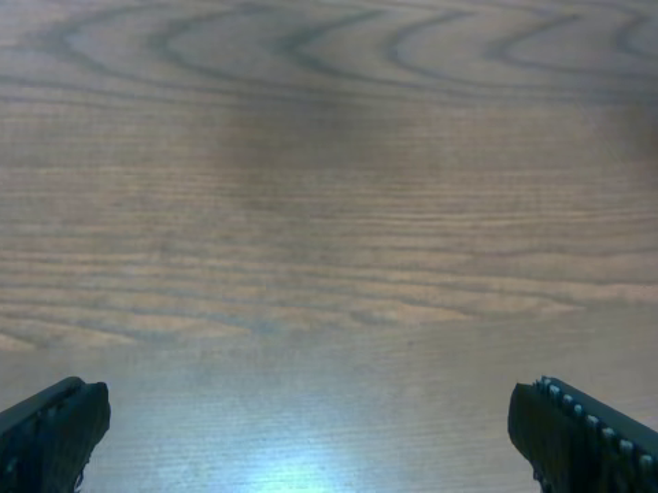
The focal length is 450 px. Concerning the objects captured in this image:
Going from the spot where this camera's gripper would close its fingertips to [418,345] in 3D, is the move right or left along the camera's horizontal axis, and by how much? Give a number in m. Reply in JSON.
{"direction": "right", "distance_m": 0.078}

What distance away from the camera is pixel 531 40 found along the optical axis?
1.427 ft

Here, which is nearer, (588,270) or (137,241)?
(137,241)

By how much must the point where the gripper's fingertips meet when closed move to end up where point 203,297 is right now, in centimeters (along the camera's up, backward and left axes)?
(-0.7, -25.3, 9.5)

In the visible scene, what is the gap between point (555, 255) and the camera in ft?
1.314

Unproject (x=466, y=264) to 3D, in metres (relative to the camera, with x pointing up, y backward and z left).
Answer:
(-0.016, -0.386, -0.118)

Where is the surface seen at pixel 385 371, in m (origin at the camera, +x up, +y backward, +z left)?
(-0.101, -0.360, -0.045)

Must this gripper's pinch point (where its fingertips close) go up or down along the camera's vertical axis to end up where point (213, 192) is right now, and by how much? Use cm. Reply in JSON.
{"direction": "up", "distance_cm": 7.8}

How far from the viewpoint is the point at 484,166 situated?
15.91 inches

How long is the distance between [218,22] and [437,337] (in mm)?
331

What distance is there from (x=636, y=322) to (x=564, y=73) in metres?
0.242

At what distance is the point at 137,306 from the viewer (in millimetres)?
339

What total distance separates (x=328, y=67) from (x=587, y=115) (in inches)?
9.90

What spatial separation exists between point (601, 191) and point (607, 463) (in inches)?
16.27

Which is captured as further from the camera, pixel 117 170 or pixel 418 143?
pixel 418 143

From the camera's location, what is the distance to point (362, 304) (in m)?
0.366

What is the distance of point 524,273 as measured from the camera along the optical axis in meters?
0.393

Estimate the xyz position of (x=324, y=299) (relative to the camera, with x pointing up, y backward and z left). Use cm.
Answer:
(-4.3, -36.2, 0.4)

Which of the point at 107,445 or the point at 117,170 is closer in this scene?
the point at 107,445

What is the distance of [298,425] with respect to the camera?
1.126ft

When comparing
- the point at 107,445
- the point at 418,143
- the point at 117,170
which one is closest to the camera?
the point at 107,445

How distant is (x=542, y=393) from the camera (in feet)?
0.298

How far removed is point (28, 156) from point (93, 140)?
0.170 feet

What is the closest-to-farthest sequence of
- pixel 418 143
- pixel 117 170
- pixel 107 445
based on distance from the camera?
pixel 107 445
pixel 117 170
pixel 418 143

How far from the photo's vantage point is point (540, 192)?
409 mm

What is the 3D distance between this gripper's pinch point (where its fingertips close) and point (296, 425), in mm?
270

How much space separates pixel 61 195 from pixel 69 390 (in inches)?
12.44
